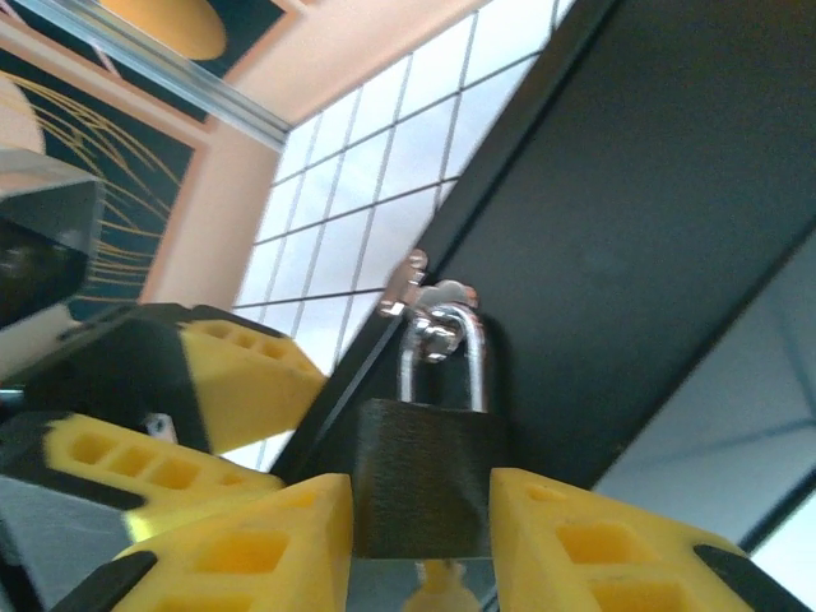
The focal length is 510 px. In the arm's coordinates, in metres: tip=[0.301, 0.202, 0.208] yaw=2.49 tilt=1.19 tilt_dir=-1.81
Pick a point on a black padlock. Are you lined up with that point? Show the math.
Black padlock: at (423, 474)
Going straight down, the gripper lands at: (418, 497)
Offset right in the image: about 0.000 m
Offset up in the image: about 0.005 m
Image right, in the arm's axes = (cos(yaw), sin(yaw)) = (cos(2.49), sin(2.49)) = (-0.795, 0.606)
Image up, in the arm's axes = (-sin(yaw), cos(yaw)) = (-0.606, -0.795)
Move = offset right * image right + offset up * image up = 0.000 * (-0.795, 0.606) + 0.005 * (-0.606, -0.795) = (-0.003, -0.004) m
Target = tip + move = (0.301, 0.202) + (-0.003, -0.004) = (0.298, 0.198) m
Length of the move = sqrt((-0.003)^2 + (-0.004)^2) = 0.005 m
Lined up (within 0.02 m)? 0.005 < 0.02, so yes
